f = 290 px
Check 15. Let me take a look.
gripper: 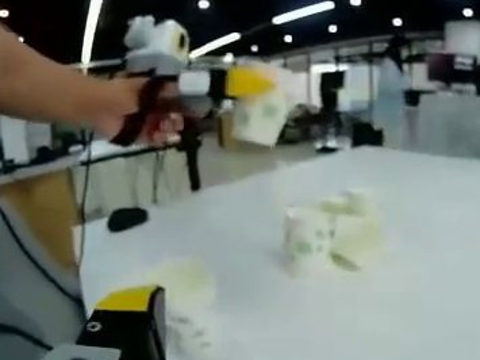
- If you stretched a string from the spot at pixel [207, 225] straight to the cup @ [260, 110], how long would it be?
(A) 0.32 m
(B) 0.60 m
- A
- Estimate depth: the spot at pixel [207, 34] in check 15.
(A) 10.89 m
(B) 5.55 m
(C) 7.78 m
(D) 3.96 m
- B
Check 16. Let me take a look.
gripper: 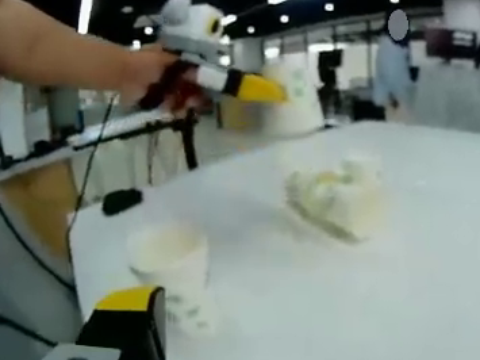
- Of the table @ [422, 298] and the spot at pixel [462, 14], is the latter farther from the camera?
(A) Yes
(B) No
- A
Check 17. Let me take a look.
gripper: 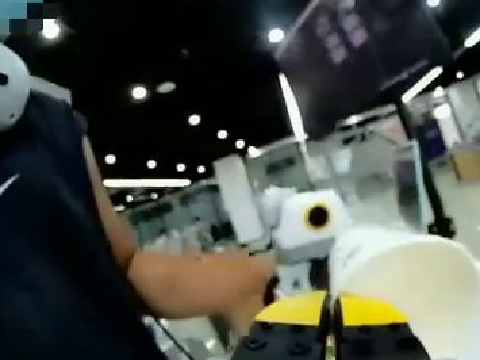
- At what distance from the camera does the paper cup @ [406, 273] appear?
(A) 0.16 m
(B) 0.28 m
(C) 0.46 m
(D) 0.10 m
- D
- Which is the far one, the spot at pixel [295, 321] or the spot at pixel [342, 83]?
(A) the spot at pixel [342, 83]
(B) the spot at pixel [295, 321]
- A
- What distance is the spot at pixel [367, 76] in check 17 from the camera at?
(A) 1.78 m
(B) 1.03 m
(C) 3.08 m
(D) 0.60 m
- D
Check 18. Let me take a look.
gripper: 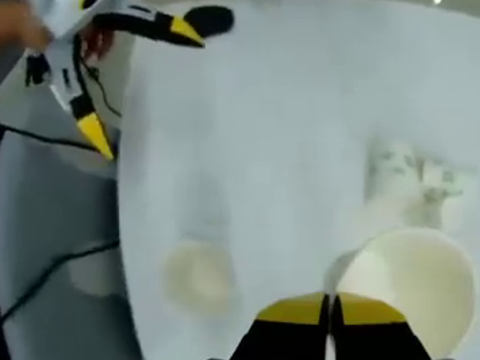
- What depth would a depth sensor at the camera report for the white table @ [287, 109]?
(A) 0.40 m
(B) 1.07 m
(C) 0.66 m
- A
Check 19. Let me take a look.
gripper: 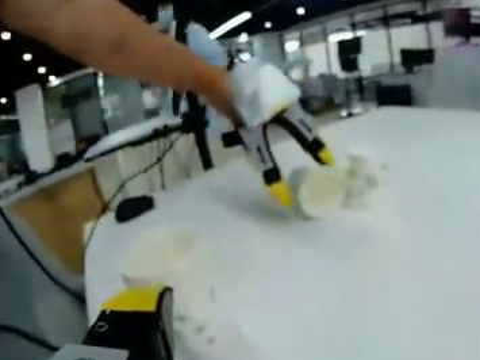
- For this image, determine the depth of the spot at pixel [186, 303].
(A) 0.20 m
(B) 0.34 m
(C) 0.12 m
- A
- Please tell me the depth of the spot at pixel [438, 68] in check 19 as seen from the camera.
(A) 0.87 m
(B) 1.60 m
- A
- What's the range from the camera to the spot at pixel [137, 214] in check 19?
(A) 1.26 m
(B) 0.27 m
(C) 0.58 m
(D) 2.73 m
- C
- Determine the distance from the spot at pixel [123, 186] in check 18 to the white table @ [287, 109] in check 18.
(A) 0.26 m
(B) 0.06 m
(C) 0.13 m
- A
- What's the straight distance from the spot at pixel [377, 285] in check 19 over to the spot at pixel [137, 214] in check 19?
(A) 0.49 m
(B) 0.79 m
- A
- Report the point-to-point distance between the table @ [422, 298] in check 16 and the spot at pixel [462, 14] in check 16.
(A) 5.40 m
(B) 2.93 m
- A
